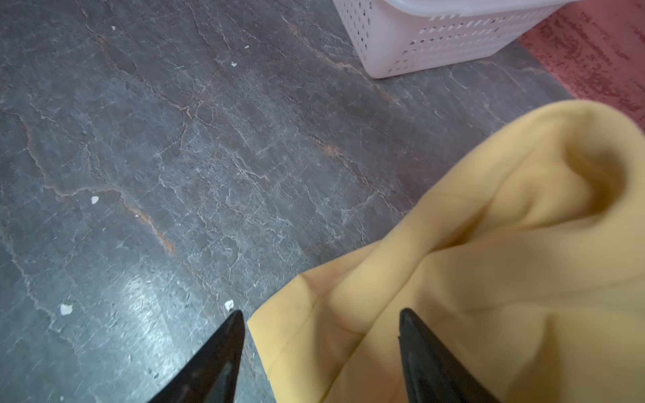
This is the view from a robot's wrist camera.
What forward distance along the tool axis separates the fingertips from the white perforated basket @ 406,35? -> 17.8 centimeters.
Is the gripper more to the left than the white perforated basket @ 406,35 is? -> Yes.
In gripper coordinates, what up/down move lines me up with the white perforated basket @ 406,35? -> 11.8 centimeters up.
